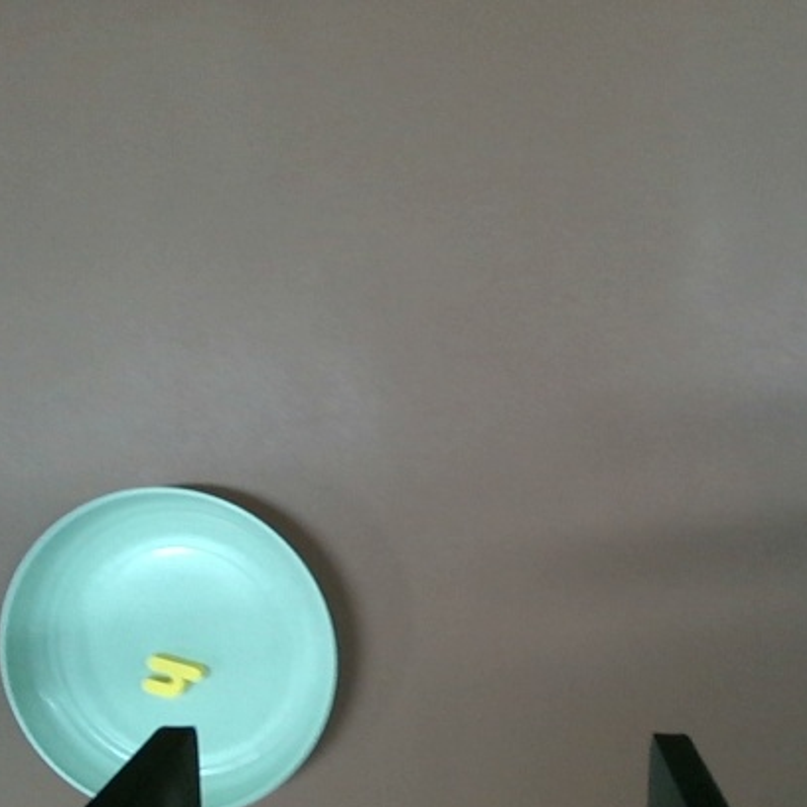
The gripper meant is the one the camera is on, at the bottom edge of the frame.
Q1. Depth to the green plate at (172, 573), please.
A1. The green plate lies at roughly 46.0 cm from the camera.

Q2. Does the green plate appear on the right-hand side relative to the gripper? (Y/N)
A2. N

